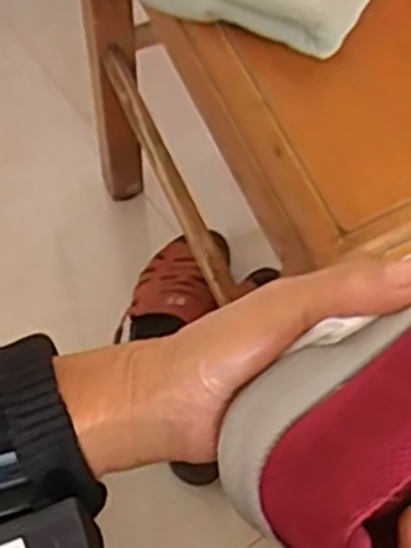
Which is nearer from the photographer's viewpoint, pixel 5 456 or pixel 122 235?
pixel 5 456

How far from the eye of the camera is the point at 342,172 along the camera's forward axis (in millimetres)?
455

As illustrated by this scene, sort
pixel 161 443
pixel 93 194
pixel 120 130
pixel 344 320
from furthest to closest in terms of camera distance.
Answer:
pixel 93 194
pixel 120 130
pixel 161 443
pixel 344 320

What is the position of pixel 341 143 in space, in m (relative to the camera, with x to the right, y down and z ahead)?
(0.072, -0.068, 0.461)

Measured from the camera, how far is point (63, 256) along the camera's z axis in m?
0.978

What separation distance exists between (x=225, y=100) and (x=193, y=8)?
0.171 feet

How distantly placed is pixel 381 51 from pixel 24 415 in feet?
0.977

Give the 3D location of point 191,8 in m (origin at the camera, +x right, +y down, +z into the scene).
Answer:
(-0.008, -0.144, 0.480)

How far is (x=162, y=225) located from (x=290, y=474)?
708 mm

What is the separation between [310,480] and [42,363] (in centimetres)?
12.2

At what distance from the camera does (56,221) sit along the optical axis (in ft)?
3.185

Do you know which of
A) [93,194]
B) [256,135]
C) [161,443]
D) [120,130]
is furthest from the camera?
[93,194]

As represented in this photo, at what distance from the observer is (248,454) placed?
307 mm

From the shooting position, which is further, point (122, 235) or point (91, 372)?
point (122, 235)

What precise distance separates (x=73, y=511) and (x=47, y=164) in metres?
0.696

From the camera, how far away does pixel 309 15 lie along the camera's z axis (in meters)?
0.460

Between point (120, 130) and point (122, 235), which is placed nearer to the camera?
point (120, 130)

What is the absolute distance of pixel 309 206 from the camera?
0.449m

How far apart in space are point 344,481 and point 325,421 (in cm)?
2.8

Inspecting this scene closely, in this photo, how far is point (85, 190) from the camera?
96.6 centimetres

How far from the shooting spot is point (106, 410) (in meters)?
0.326

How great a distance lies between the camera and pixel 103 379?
330 millimetres

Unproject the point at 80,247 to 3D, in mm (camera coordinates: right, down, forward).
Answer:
(-144, -29, 978)
